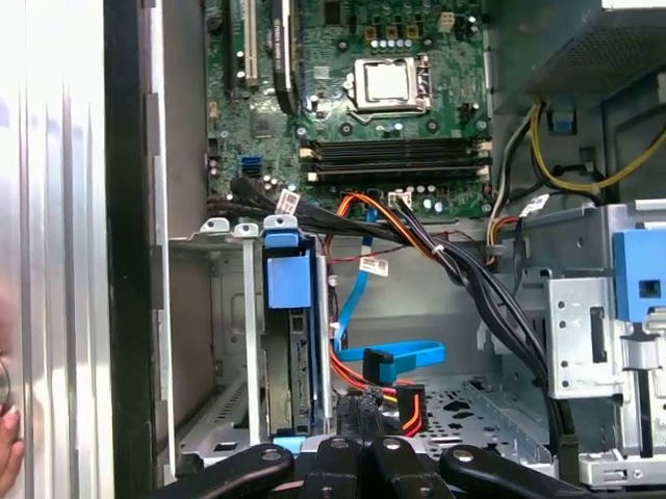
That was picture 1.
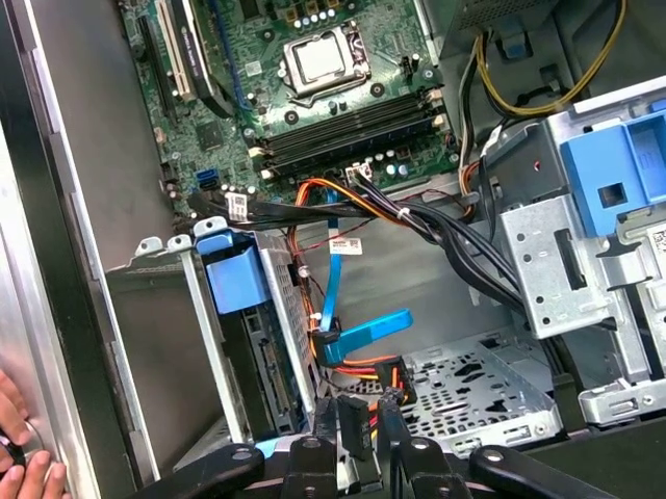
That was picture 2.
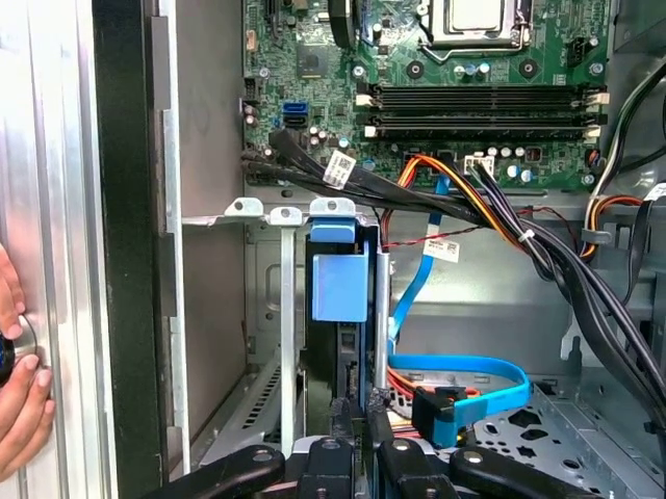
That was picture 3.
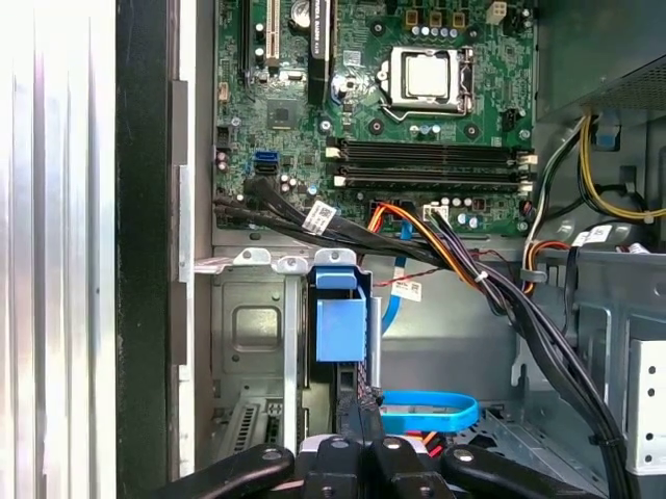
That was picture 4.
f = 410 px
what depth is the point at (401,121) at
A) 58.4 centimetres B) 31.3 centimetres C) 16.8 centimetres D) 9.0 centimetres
B
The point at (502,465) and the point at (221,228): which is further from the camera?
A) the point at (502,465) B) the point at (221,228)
B
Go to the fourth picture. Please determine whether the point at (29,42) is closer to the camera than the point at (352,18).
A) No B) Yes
B
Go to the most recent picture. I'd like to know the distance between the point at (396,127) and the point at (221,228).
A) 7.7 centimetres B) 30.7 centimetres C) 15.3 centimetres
C
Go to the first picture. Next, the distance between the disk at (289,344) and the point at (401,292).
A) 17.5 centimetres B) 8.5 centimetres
A
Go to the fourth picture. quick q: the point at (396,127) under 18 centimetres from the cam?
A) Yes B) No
B
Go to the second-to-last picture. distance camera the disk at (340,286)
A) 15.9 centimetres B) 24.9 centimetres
A
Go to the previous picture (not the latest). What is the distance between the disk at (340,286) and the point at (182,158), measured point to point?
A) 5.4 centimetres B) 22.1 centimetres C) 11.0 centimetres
C
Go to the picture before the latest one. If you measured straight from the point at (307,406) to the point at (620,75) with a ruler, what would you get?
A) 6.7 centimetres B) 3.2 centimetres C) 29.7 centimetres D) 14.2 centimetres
C
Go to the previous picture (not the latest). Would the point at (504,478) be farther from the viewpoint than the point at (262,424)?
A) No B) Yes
A
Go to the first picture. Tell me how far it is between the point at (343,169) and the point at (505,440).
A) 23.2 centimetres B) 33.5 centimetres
A
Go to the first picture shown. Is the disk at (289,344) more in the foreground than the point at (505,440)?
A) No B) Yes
B
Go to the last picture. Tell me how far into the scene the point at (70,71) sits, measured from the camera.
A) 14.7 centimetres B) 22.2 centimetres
A
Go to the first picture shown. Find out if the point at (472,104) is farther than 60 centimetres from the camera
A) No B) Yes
A
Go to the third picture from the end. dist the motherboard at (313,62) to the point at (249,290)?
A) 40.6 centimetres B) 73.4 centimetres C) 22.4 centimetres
C
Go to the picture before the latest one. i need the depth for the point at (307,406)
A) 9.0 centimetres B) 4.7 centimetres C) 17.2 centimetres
C
